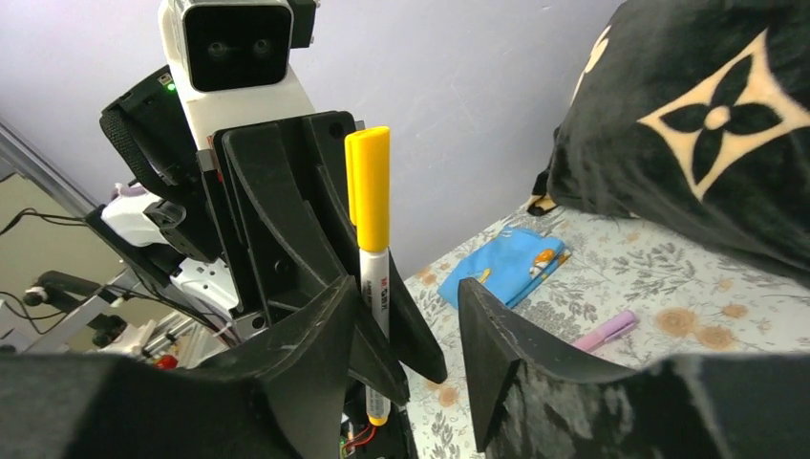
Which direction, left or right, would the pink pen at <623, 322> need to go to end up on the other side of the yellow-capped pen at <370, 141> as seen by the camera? left
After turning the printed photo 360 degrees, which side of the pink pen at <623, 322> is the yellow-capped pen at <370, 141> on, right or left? left
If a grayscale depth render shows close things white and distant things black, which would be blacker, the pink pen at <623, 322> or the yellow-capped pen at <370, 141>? the pink pen
